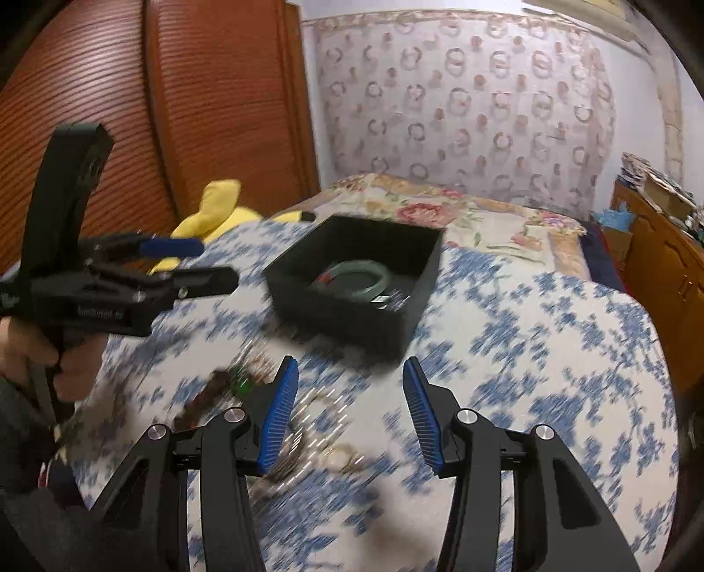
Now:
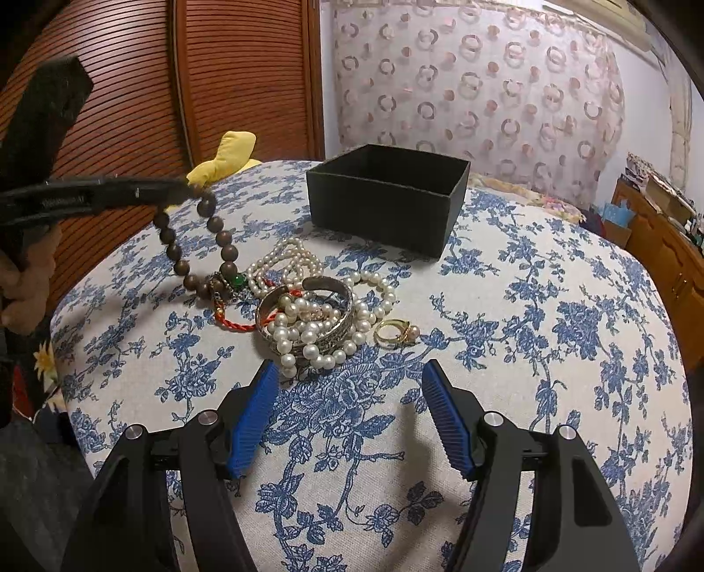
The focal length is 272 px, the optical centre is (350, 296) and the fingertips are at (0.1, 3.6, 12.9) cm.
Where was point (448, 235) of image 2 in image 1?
[412, 330]
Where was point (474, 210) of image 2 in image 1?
[451, 281]
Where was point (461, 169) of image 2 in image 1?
[432, 242]
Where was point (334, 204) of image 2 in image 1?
[292, 305]
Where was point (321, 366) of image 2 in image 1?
[274, 492]
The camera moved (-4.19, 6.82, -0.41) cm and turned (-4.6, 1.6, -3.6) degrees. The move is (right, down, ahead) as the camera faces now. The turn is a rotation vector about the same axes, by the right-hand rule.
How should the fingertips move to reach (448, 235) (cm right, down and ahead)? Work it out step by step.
In image 1: (412, 330)
Lens distortion: too large to triangulate
Depth by eye ~ 22.2 cm
Right of the camera ~ 8.5 cm
Down from the camera ~ -5.4 cm
Offset = (right, down, depth) - fingertips = (8.5, -5.4, 22.2) - (0.1, 3.6, 12.9) = (8.4, -9.0, 9.3) cm
If I closed now, would that point be between the fingertips? no
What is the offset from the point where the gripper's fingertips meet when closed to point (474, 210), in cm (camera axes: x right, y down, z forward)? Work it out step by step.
In image 1: (451, 281)
Lens distortion: too large to triangulate
Depth by eye ~ 28.2 cm
Right of the camera ~ 14.5 cm
Down from the camera ~ -10.0 cm
Offset = (right, down, depth) - fingertips = (14.5, -10.0, 28.2) - (0.1, 3.6, 12.9) = (14.4, -13.6, 15.3) cm
If I closed now, would that point be between the fingertips? no
